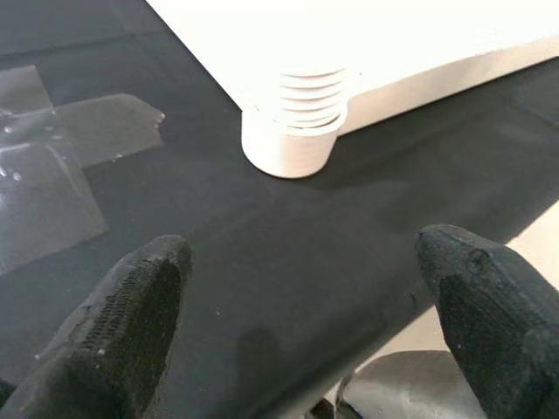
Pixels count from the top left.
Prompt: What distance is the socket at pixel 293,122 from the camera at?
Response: ~19.4 centimeters.

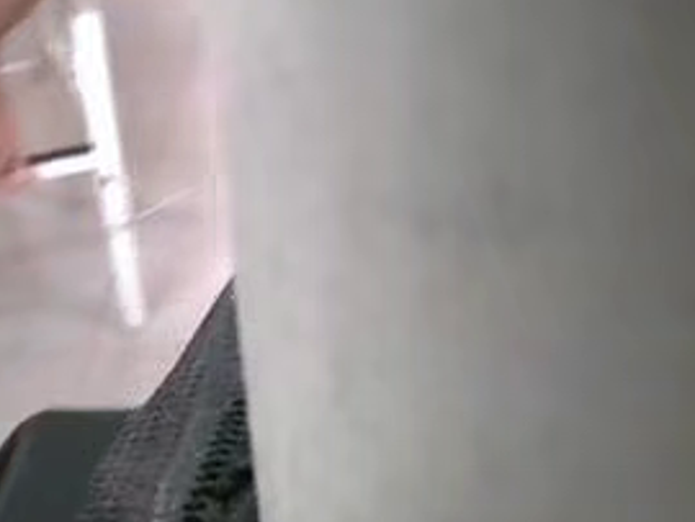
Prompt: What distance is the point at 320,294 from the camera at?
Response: ~6.1 centimeters.

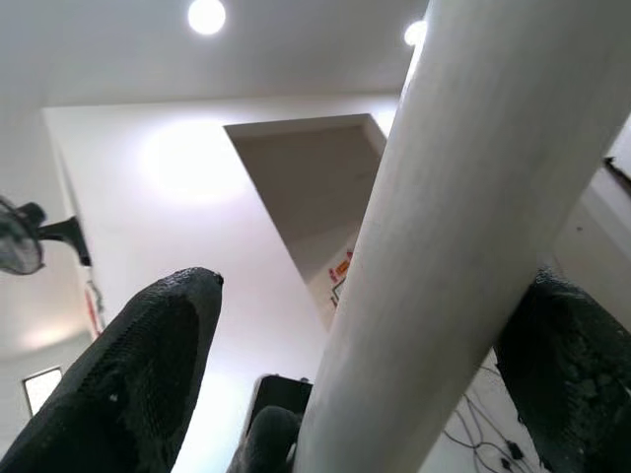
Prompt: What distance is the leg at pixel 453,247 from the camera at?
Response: ~6.2 centimeters.

